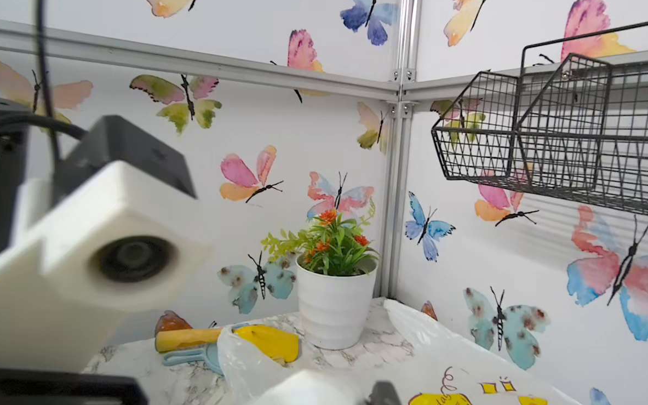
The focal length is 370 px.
Q: Looking at this photo, what's the depth of pixel x=646, y=41?
A: Roughly 36.6 centimetres from the viewpoint.
Q: Tell me the distance between pixel x=466, y=84 and pixel x=163, y=126.
A: Looks like 48.2 centimetres.
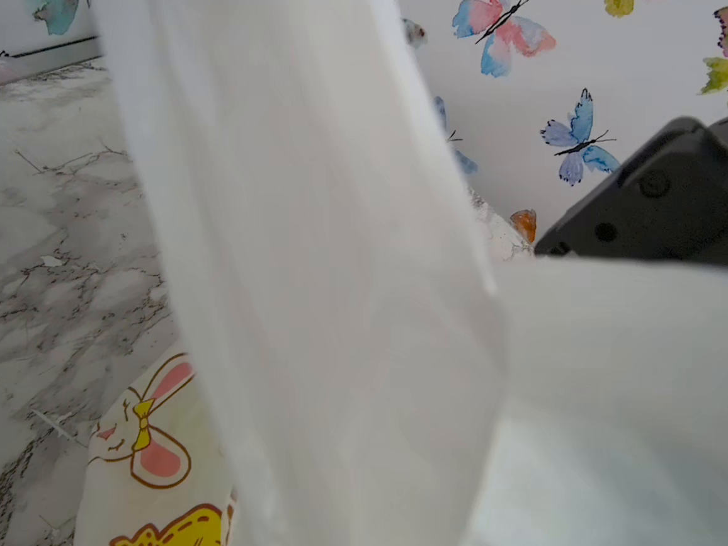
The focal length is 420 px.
Q: Looking at this photo, what's the depth of pixel x=476, y=148?
A: Roughly 74.9 centimetres from the viewpoint.
Q: Tell me the distance between pixel x=482, y=78 and pixel x=476, y=148.
A: Looks like 11.2 centimetres.
